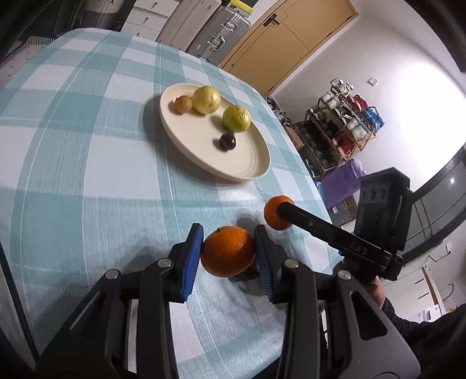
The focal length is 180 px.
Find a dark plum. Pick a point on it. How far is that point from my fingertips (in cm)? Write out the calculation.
Where the fingertips would meet: at (228, 229), depth ≈ 13.1 cm
Dark plum: at (227, 141), depth ≈ 25.7 cm
Ahead = object depth − fingertip depth = 25.7 − 13.1 = 12.6 cm
Right of the fingertips ≈ -0.1 cm
Down from the fingertips ≈ -9.4 cm
Distance = √(ahead² + right² + down²) = √(12.6² + (-0.1)² + (-9.4)²) = 15.7 cm
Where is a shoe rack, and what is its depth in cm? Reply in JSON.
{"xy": [341, 122], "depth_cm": 141.3}
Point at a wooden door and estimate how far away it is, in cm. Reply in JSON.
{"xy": [291, 41], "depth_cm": 169.7}
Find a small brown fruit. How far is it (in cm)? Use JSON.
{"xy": [183, 104], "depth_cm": 23.9}
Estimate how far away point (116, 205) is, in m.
0.14
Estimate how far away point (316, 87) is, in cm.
193.8
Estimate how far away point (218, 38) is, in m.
1.19
